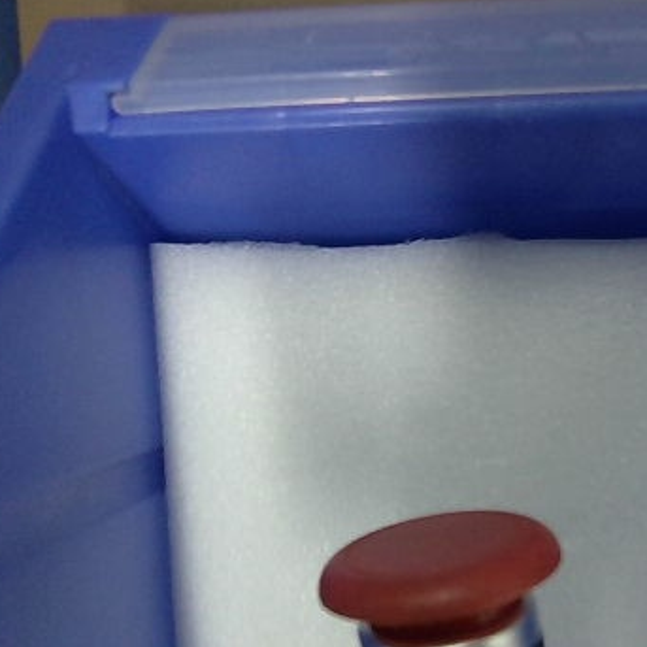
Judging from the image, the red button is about 4 centimeters long.
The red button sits 14 centimeters from the camera.
